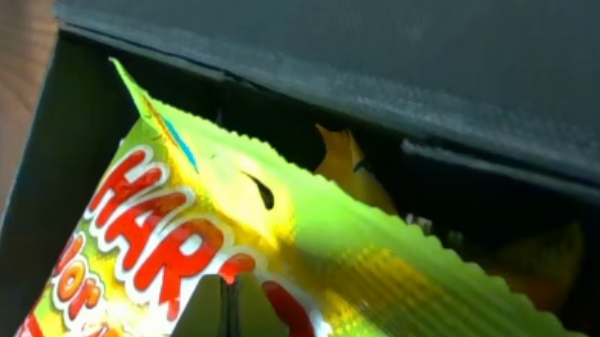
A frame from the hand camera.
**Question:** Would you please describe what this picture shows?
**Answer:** A shiny green and yellow Haribo packet with red lettering sits in a dark box, with an orange-yellow item partly visible behind it and the tip of a gripper at the bottom edge.

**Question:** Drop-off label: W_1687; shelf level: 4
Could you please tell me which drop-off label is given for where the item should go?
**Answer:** The drop-off label is W_1687.

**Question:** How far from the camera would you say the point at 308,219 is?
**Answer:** 10.6 cm, roughly.

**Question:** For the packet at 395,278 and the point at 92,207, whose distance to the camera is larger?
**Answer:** The point at 92,207 is the farther one.

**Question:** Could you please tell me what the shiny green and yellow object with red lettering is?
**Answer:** A Haribo sweet packet

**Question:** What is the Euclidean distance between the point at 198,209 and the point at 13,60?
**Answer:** Approximately 29.9 cm.

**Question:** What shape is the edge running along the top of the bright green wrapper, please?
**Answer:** It is a zigzag, with small saw-like teeth.

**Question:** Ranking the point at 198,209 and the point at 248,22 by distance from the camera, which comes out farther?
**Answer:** Farther: the point at 198,209

